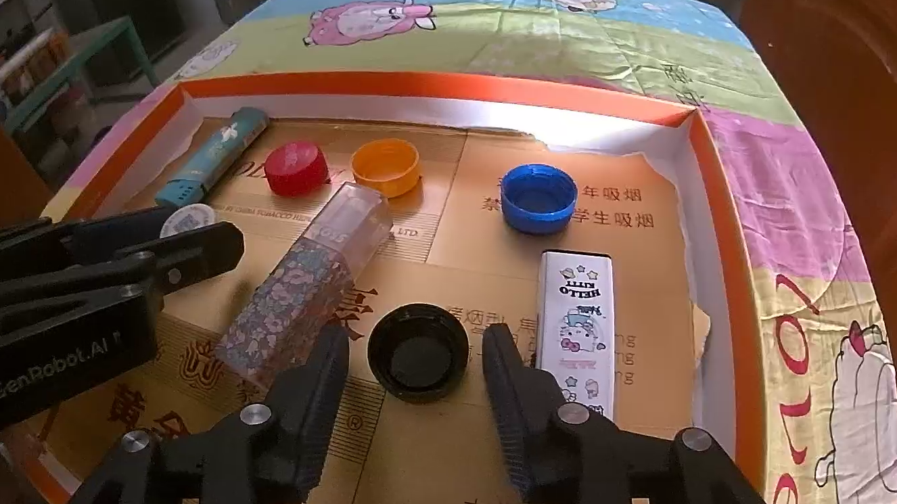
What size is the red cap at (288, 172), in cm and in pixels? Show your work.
Actual span: about 2.9 cm
Opposite edges: (268, 182), (323, 155)
Apparent span = sqrt((323 - 268)^2 + (182 - 155)^2) = 61 px
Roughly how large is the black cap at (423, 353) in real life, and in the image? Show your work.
Actual span: about 3.0 cm
Opposite edges: (367, 353), (468, 353)
Apparent span = 468 - 367 = 101 px
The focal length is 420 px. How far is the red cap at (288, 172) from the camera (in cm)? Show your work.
Distance = focal length * actual span / apparent span = 420 * 2.9 / 61 = 20.0 cm
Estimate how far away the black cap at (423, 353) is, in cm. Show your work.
Distance = focal length * actual span / apparent span = 420 * 3.0 / 101 = 12.5 cm
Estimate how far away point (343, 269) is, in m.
0.138
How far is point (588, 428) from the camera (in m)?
0.070
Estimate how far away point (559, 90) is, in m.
0.177
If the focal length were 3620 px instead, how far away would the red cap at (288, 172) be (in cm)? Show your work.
Distance = focal length * actual span / apparent span = 3620 * 2.9 / 61 = 172.1 cm
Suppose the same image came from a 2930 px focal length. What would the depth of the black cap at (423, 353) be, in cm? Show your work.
Distance = focal length * actual span / apparent span = 2930 * 3.0 / 101 = 87.0 cm
